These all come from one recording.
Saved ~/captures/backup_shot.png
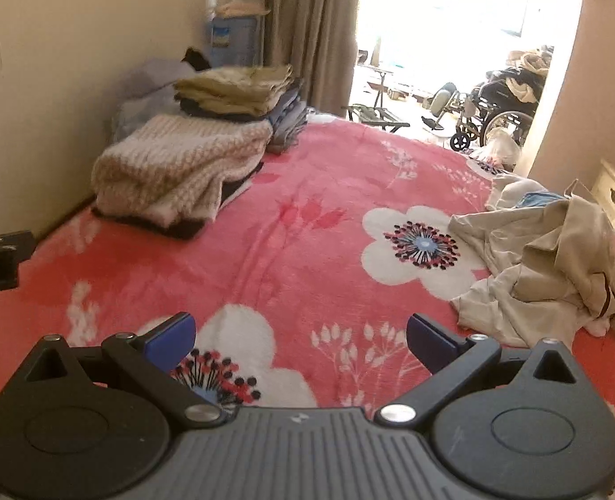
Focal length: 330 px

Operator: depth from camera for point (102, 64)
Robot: 963 millimetres
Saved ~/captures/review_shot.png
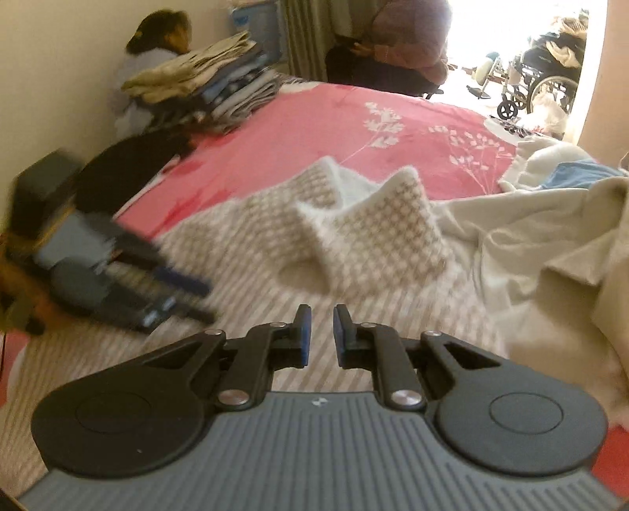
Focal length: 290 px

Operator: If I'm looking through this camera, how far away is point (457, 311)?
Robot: 193 millimetres
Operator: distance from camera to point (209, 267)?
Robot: 257 millimetres
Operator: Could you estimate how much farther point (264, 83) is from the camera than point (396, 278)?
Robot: 295 millimetres
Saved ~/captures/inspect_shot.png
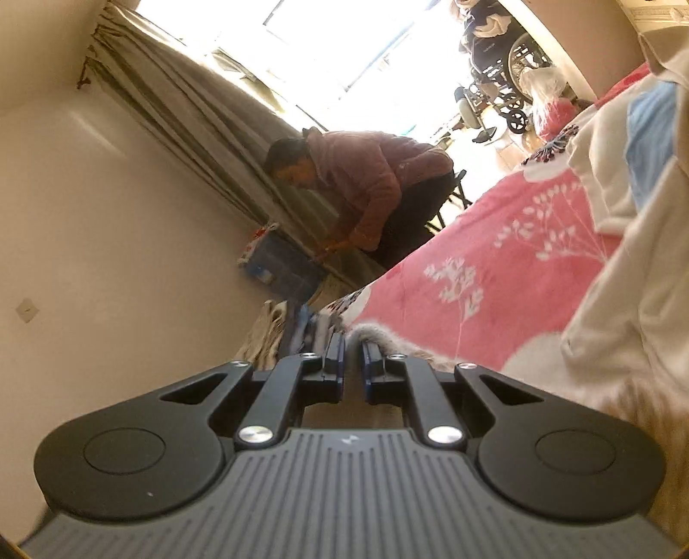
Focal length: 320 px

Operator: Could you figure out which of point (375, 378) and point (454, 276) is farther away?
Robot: point (454, 276)
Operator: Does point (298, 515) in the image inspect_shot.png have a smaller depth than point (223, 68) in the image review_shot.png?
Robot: yes
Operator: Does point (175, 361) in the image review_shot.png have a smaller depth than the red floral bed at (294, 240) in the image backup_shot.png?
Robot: yes
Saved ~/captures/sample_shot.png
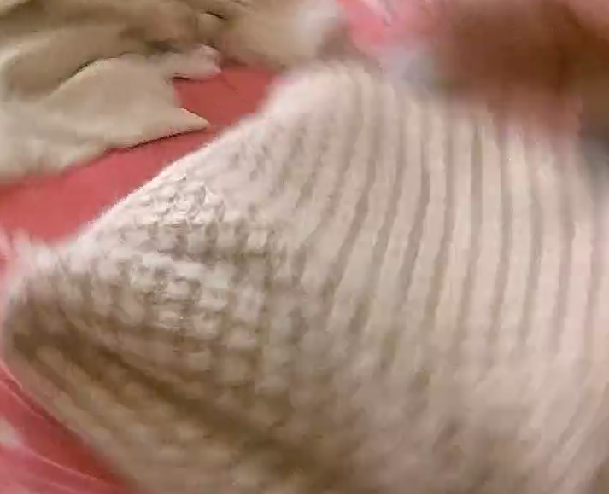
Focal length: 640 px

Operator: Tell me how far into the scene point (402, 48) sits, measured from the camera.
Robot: 488 millimetres
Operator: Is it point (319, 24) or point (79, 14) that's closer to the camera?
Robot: point (79, 14)
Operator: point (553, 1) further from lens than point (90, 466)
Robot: yes
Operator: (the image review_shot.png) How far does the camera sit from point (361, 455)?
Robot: 43 millimetres
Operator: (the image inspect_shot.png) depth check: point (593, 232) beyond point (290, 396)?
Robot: yes
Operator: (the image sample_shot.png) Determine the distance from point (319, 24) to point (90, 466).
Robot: 603 millimetres
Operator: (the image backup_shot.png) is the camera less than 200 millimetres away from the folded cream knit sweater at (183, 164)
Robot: no
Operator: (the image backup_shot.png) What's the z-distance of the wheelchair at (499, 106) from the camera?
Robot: 1742 millimetres
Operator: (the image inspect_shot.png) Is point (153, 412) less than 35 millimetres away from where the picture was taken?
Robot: no
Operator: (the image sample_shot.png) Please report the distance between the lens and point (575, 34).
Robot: 429 millimetres
